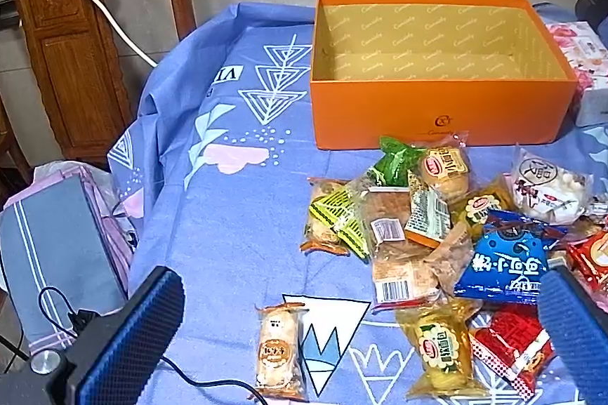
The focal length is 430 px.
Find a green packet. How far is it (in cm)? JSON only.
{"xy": [333, 209], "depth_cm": 47.2}
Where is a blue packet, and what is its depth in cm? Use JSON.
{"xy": [508, 263], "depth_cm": 38.2}
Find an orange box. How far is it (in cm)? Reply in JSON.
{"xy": [411, 67], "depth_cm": 69.5}
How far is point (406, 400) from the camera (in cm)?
35.8
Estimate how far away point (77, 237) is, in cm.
65.6
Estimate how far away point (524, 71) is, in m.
0.671
